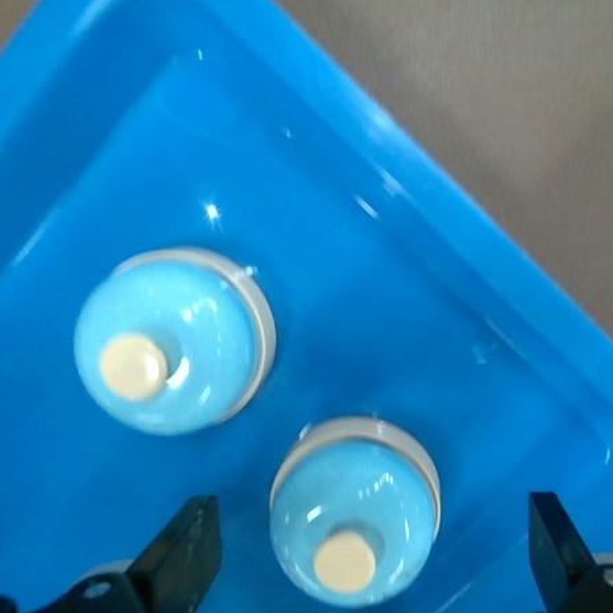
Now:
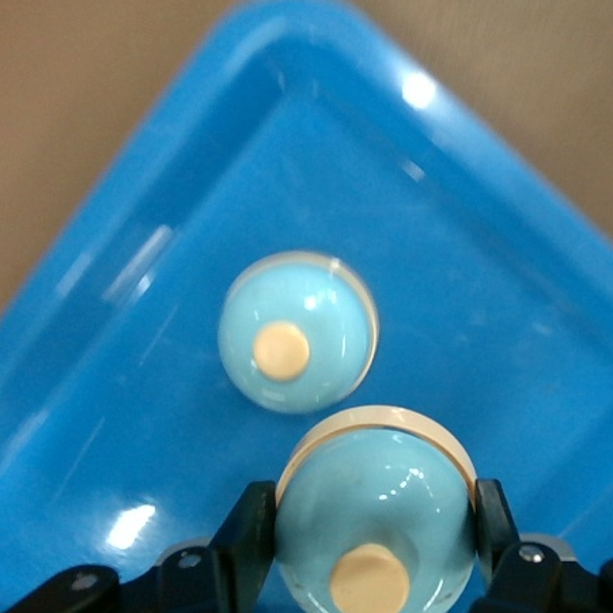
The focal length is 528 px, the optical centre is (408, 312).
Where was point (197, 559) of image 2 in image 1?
on the gripper
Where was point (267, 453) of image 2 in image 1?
[151, 472]
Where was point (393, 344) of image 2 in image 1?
[296, 359]
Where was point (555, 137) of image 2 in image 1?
[492, 131]
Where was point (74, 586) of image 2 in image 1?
on the gripper
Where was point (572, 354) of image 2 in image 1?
[501, 383]
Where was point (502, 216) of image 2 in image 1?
[415, 221]
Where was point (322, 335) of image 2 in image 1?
[193, 347]
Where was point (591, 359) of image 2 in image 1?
[523, 390]
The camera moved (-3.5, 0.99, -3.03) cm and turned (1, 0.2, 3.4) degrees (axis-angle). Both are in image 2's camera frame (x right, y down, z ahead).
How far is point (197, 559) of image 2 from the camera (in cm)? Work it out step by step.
Match in image 1: it moves with the camera, so can't triangulate
Depth ≈ 11.2 cm
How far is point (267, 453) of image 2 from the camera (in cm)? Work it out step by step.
Match in image 1: (151, 472)
Lens distortion: small
With the camera's turn undone = (151, 472) rotated by (-1, -0.2, -3.4) degrees = (158, 498)
Parallax in x = 158 - 267 = -109 px
Pixels from centre = 158 - 408 = -250 px
Depth = (focal length × move right - pixels from centre × move ahead) / parallax = (528 × (-3.5) - (-250) × (-3.03)) / (-109) = (-1848 - 757.5) / (-109) = -2605.5 / (-109) = 23.9 cm
